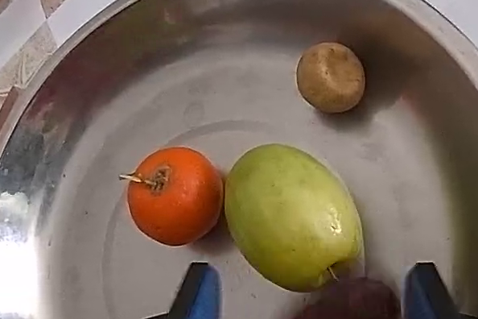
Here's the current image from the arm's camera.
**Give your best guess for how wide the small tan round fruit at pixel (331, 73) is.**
I'd put it at 24 mm.

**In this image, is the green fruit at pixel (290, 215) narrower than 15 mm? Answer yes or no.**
no

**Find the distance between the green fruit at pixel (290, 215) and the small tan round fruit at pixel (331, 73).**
Around 55 mm, point to point.

